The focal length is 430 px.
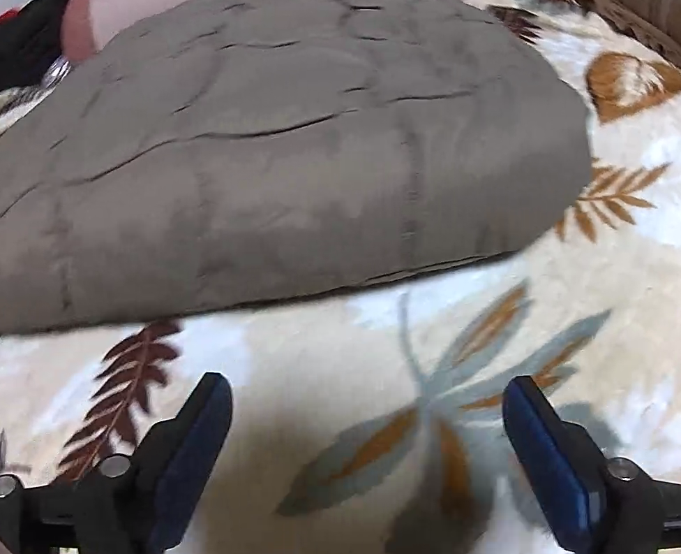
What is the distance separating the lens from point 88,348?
0.833 feet

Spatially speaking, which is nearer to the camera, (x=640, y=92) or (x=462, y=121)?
(x=462, y=121)

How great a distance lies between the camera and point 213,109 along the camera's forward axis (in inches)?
8.29

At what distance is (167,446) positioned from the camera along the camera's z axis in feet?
0.28

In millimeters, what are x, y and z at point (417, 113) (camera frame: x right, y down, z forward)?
(37, -79, 195)

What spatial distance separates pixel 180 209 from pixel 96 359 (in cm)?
12.9

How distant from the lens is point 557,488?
0.08 meters

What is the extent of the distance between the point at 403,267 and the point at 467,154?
0.212 ft

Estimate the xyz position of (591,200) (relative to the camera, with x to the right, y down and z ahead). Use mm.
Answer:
(163, -50, 243)

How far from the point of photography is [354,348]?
222 millimetres

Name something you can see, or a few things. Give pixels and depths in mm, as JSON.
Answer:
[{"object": "garment", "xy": [263, 174], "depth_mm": 194}, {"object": "blanket", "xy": [654, 314], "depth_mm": 181}]

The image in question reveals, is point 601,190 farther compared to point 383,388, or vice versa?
point 601,190

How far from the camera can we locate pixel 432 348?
21.1 cm

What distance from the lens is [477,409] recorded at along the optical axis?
0.604ft

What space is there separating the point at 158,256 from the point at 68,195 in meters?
0.07

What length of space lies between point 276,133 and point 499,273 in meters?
0.14

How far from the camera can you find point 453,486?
0.17 meters

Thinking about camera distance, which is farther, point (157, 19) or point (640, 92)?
point (157, 19)
